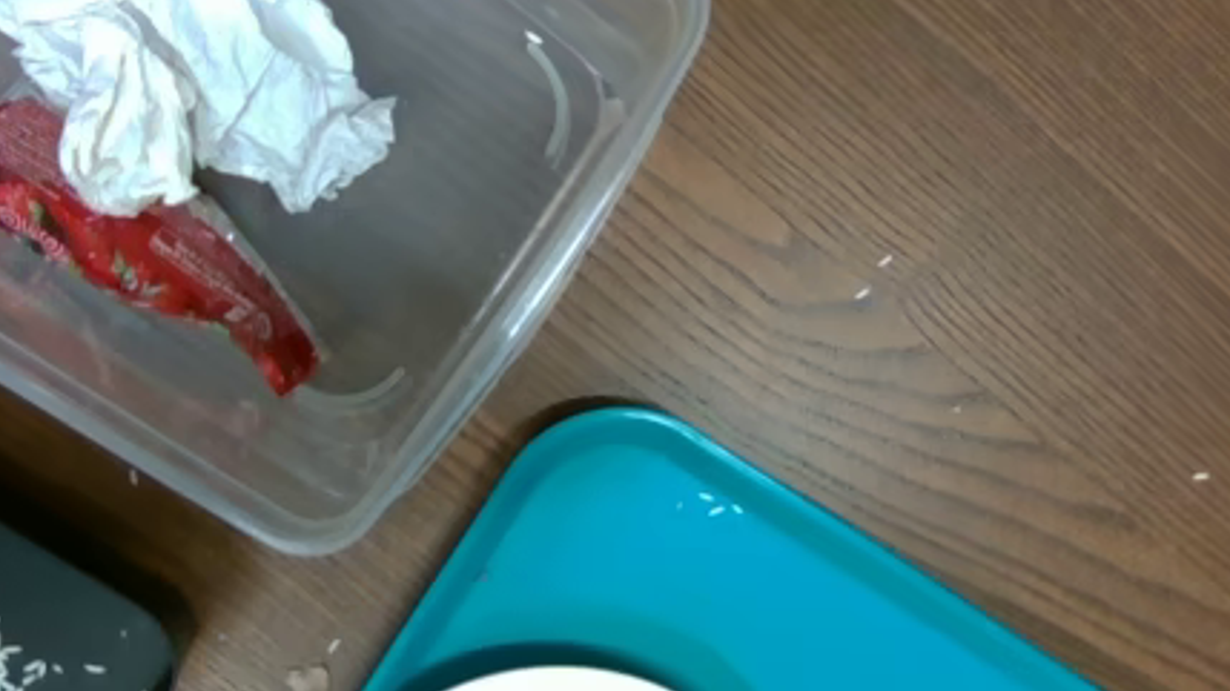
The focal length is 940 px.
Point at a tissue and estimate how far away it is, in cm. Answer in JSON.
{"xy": [182, 44], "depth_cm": 27.5}
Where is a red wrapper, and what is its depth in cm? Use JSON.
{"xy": [156, 256], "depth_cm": 29.1}
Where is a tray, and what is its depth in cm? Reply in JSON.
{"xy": [649, 566], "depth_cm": 35.7}
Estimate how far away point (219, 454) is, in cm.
33.3
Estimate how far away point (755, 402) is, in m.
0.356
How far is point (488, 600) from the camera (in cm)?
35.2
